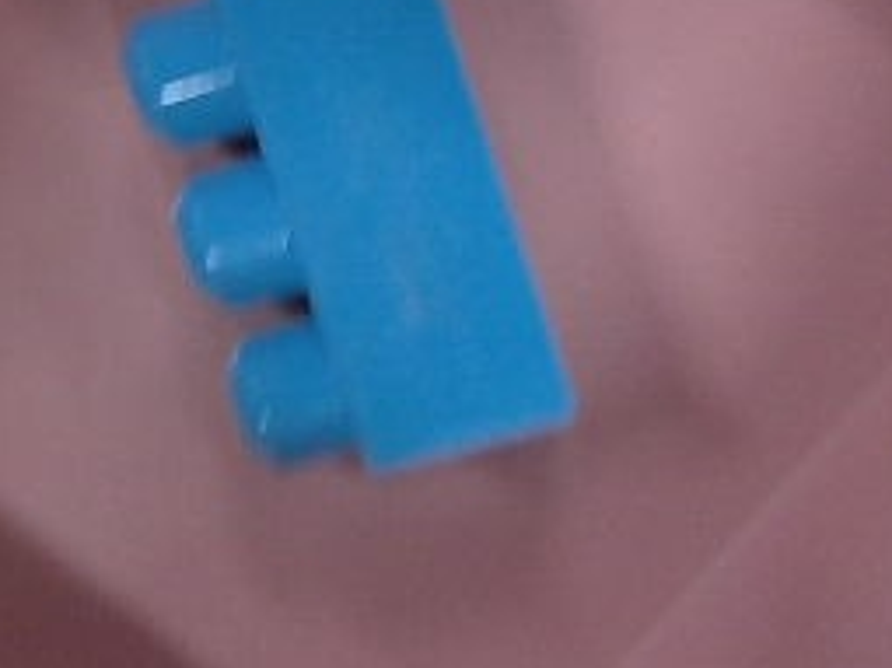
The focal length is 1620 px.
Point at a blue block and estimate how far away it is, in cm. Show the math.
Position in the image: (355, 201)
Edge pixels: (191, 265), (493, 164)
Span in pixels = sqrt((493 - 191)**2 + (265 - 164)**2) = 318 px
Physical span ~ 5.7 cm
Distance from the camera = focal length * physical span / span in pixels = 1620 * 5.7 / 318 = 29.0 cm
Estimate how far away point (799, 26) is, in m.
0.31
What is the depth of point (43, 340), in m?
0.32
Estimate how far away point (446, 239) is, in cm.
28.2
